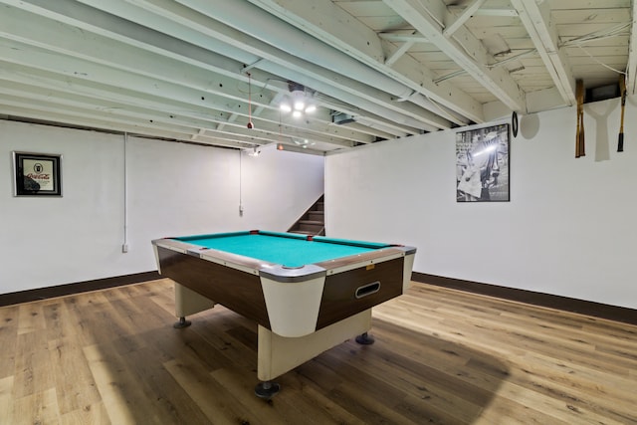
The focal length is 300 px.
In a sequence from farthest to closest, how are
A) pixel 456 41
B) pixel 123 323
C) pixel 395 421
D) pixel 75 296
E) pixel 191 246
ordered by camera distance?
pixel 75 296 → pixel 123 323 → pixel 191 246 → pixel 456 41 → pixel 395 421

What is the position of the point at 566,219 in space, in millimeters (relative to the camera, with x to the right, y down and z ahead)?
(2635, 74, 3139)

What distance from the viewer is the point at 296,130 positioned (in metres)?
4.25

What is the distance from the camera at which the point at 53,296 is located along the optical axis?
146 inches

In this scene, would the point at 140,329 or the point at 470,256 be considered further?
the point at 470,256

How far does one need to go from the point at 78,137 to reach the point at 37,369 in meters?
3.02

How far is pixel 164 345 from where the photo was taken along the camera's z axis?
2.45 m

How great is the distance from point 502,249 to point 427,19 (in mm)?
2978

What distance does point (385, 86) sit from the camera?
2.46 metres

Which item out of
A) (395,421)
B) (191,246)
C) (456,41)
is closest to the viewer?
(395,421)

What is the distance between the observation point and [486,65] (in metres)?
2.27

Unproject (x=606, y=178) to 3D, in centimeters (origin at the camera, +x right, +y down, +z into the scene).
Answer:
(285, -33, 293)

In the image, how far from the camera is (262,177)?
233 inches

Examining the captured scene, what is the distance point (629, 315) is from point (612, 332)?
1.38 feet

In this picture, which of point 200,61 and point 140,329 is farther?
point 140,329

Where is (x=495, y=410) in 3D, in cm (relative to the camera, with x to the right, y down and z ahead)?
(100, 112, 167)

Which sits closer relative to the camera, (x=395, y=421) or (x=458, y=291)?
(x=395, y=421)

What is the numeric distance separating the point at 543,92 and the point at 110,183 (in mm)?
5531

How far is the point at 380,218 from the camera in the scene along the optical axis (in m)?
4.79

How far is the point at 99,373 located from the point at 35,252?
261cm

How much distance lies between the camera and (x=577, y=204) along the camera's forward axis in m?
3.08

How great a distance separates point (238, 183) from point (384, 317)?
12.1 ft

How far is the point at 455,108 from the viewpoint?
3.13 metres
